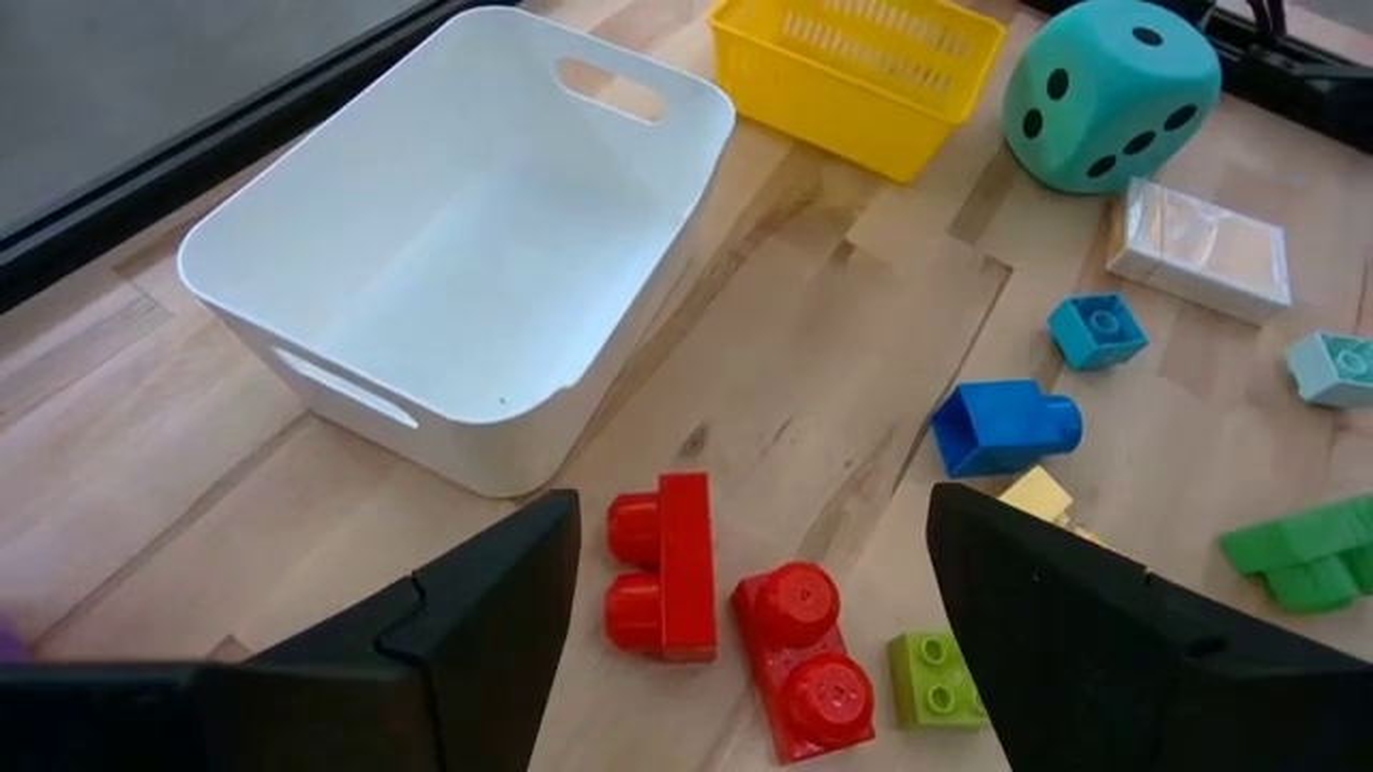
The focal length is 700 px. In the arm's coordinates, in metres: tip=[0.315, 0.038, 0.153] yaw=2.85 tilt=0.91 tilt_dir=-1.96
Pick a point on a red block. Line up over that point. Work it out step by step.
Red block: at (659, 599)
Spot straight below the gripper: (665, 689)
Offset right in the image ~ -0.005 m
Offset up in the image ~ 0.025 m
Image right, in the arm's axes = (cos(yaw), sin(yaw)) = (cos(2.85), sin(2.85)) = (-0.958, 0.287)
Image up, in the arm's axes = (-sin(yaw), cos(yaw)) = (-0.287, -0.958)
Move = offset right * image right + offset up * image up = -0.005 * (-0.958, 0.287) + 0.025 * (-0.287, -0.958) = (-0.002, -0.025) m
Target = tip + move = (0.315, 0.038) + (-0.002, -0.025) = (0.313, 0.013) m
Distance to move = sqrt((-0.002)**2 + (-0.025)**2) = 0.025 m
Lined up already (within 0.02 m)? 0.025 >= 0.02, so no
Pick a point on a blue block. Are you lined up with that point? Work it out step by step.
Blue block: at (1002, 425)
Spot straight below the gripper: (665, 689)
Offset right in the image ~ 0.138 m
Offset up in the image ~ 0.100 m
Image right, in the arm's axes = (cos(yaw), sin(yaw)) = (cos(2.85), sin(2.85)) = (-0.958, 0.287)
Image up, in the arm's axes = (-sin(yaw), cos(yaw)) = (-0.287, -0.958)
Move = offset right * image right + offset up * image up = 0.138 * (-0.958, 0.287) + 0.100 * (-0.287, -0.958) = (-0.161, -0.056) m
Target = tip + move = (0.315, 0.038) + (-0.161, -0.056) = (0.154, -0.018) m
Distance to move = sqrt((-0.161)**2 + (-0.056)**2) = 0.170 m
Lined up (within 0.02 m)? 0.170 >= 0.02, so no
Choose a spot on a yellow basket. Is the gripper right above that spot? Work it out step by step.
Yellow basket: at (827, 82)
Spot straight below the gripper: (665, 689)
Offset right in the image ~ 0.078 m
Offset up in the image ~ 0.298 m
Image right, in the arm's axes = (cos(yaw), sin(yaw)) = (cos(2.85), sin(2.85)) = (-0.958, 0.287)
Image up, in the arm's axes = (-sin(yaw), cos(yaw)) = (-0.287, -0.958)
Move = offset right * image right + offset up * image up = 0.078 * (-0.958, 0.287) + 0.298 * (-0.287, -0.958) = (-0.160, -0.263) m
Target = tip + move = (0.315, 0.038) + (-0.160, -0.263) = (0.155, -0.225) m
Distance to move = sqrt((-0.160)**2 + (-0.263)**2) = 0.308 m
Lined up (within 0.02 m)? 0.308 >= 0.02, so no
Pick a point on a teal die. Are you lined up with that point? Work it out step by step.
Teal die: at (1112, 88)
Spot straight below the gripper: (665, 689)
Offset right in the image ~ 0.229 m
Offset up in the image ~ 0.290 m
Image right, in the arm's axes = (cos(yaw), sin(yaw)) = (cos(2.85), sin(2.85)) = (-0.958, 0.287)
Image up, in the arm's axes = (-sin(yaw), cos(yaw)) = (-0.287, -0.958)
Move = offset right * image right + offset up * image up = 0.229 * (-0.958, 0.287) + 0.290 * (-0.287, -0.958) = (-0.303, -0.212) m
Target = tip + move = (0.315, 0.038) + (-0.303, -0.212) = (0.012, -0.174) m
Distance to move = sqrt((-0.303)**2 + (-0.212)**2) = 0.370 m
Lined up (within 0.02 m)? 0.370 >= 0.02, so no
